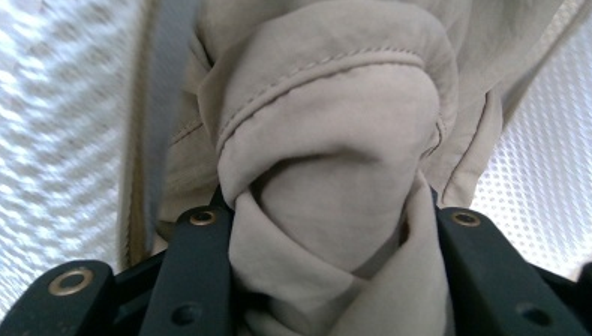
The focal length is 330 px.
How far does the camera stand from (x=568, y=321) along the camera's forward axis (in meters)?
0.05

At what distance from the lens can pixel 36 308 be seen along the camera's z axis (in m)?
0.05

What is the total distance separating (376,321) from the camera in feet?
0.19

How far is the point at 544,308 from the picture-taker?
52 mm

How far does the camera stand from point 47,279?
0.06 metres

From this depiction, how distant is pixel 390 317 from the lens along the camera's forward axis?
2.24 inches

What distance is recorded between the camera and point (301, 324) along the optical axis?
65mm

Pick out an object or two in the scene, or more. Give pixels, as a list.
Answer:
- cloth (328,161)

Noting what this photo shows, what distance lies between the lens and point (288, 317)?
66 mm
